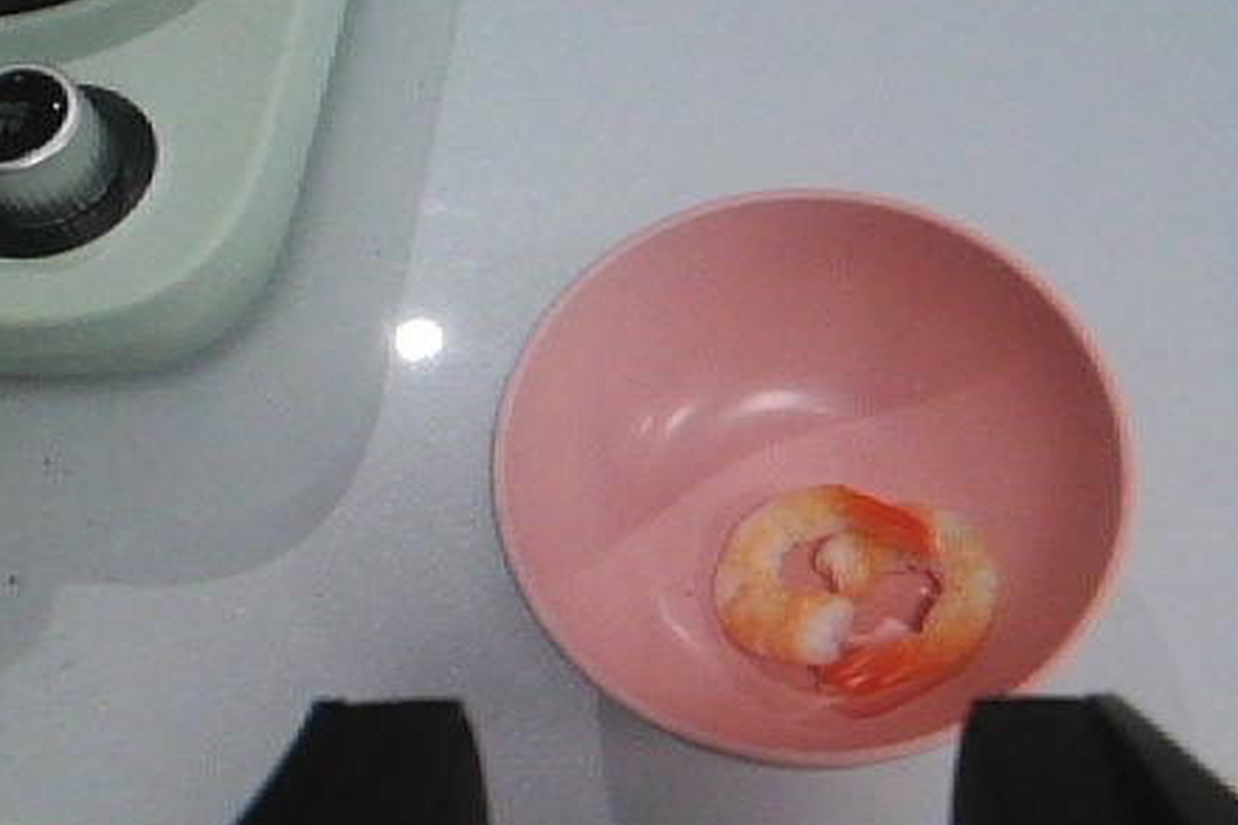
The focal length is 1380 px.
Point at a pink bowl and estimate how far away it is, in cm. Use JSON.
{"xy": [803, 336], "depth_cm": 34.1}
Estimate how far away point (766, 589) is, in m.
0.326
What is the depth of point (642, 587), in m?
0.327
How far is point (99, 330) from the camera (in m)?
0.320
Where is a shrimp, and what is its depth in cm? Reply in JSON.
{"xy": [786, 623], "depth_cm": 32.1}
